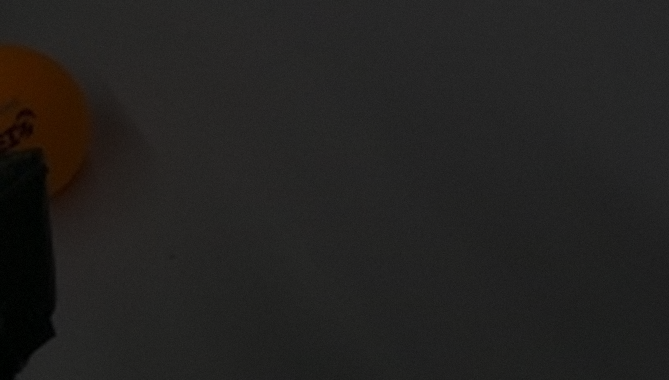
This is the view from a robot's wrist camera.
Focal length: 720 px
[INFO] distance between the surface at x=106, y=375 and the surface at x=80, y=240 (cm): 3.6
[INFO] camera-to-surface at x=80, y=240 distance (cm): 17.9
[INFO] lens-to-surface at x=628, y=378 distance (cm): 15.4
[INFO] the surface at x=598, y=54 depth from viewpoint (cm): 20.0
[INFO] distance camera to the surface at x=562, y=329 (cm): 16.1
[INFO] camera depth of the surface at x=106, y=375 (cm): 16.2
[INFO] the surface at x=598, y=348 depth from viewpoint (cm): 15.8
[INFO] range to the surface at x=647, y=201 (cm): 17.6
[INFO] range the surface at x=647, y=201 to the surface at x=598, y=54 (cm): 4.8
